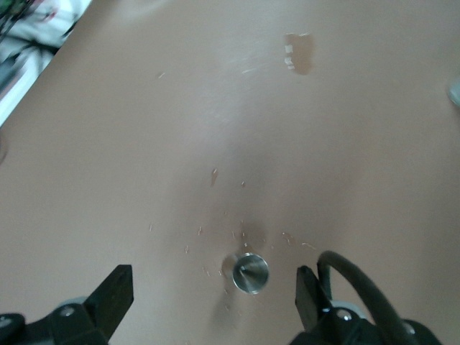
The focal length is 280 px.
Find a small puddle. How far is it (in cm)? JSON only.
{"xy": [298, 52], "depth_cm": 60.2}
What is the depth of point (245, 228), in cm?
48.6
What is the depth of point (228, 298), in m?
0.454
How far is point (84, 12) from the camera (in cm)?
52.9
